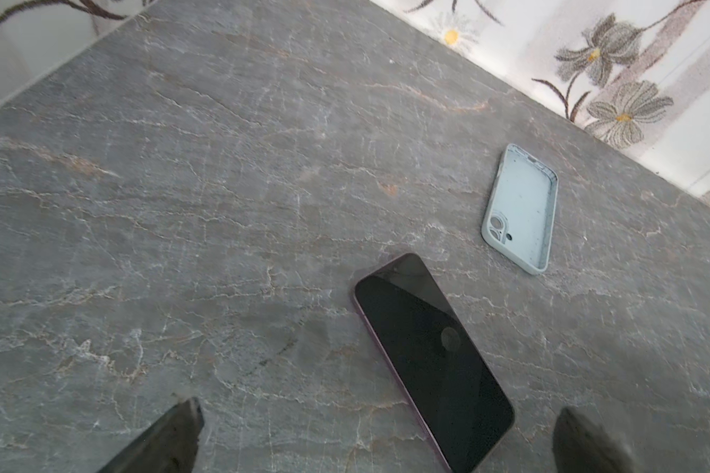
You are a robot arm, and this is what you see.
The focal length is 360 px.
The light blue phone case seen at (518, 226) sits 326 millimeters from the gripper's fingertips.
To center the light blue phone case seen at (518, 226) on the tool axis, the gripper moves 155 millimeters right and 89 millimeters down.
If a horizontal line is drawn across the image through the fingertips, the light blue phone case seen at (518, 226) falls above it.
